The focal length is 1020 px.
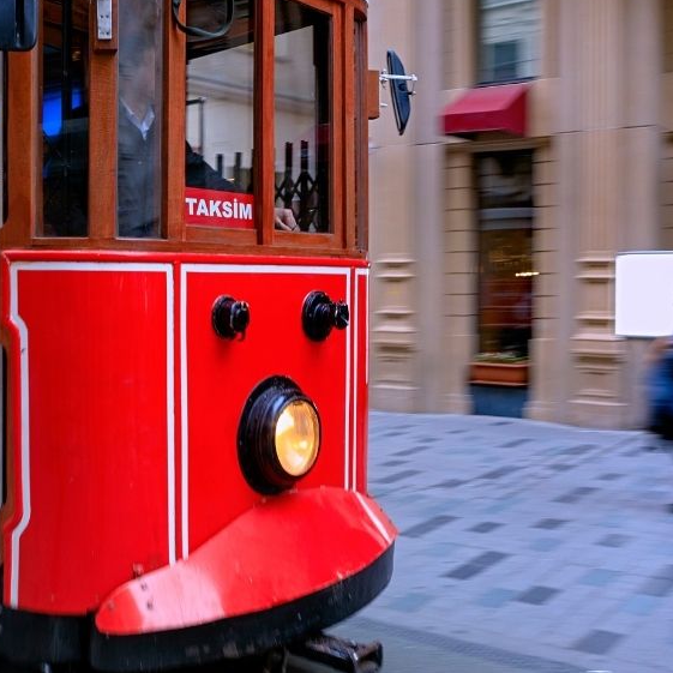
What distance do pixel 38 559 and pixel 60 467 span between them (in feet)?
1.01

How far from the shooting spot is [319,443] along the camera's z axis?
3.81m

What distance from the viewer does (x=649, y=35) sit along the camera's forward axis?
10.7 metres

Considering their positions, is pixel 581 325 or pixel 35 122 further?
pixel 581 325

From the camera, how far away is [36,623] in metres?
3.20

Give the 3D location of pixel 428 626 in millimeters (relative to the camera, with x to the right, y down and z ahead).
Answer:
(462, 1457, 5209)

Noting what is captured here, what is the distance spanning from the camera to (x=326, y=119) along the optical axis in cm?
417

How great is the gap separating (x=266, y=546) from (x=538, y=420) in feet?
26.7

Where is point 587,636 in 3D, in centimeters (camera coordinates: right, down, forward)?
(122, 145, 507)

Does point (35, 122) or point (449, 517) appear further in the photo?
point (449, 517)

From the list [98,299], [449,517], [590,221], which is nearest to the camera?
[98,299]

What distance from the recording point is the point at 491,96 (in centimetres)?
1119

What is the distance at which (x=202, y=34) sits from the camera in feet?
11.0

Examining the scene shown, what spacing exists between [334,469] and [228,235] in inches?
43.8

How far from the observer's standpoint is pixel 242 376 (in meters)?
3.55

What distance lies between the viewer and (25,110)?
3217 mm

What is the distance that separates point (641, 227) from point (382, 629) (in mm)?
6647

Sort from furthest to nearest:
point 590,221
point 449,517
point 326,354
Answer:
1. point 590,221
2. point 449,517
3. point 326,354

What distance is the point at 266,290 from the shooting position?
12.1ft

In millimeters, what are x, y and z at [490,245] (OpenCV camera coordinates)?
(1790, -1067, 11923)

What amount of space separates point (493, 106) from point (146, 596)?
28.7 feet

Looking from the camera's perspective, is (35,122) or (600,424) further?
(600,424)

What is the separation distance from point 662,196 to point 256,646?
8.66 m
